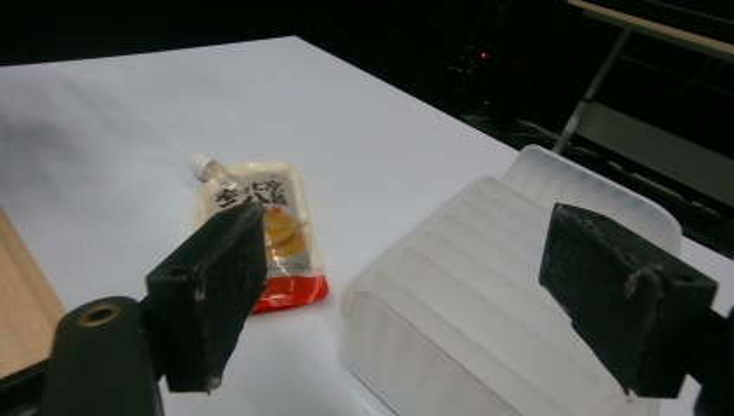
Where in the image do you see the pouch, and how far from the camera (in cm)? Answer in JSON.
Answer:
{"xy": [286, 238], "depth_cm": 28.9}

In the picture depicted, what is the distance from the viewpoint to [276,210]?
0.309 m

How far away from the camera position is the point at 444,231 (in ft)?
0.886

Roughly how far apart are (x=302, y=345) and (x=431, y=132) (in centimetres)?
35.2

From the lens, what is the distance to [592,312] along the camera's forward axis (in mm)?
78

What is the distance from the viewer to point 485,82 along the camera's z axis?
2.075 metres

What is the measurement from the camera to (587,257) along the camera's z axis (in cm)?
7.8

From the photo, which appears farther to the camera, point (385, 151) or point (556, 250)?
point (385, 151)

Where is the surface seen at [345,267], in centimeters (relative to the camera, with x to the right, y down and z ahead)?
(-1.7, 4.8, 30.1)

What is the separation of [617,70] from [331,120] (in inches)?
64.17

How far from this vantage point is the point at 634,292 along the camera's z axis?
0.065m

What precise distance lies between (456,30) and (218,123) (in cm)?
138.8

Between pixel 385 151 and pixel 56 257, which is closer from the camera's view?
pixel 56 257

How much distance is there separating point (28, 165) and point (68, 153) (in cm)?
3.0

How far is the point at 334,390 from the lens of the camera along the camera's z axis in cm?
22.5

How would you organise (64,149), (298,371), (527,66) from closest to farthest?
(298,371) → (64,149) → (527,66)

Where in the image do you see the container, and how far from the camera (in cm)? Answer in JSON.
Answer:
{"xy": [483, 286], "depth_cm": 23.5}

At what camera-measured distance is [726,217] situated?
178.9 cm

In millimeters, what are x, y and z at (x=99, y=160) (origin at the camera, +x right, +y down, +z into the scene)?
(-246, -44, 344)
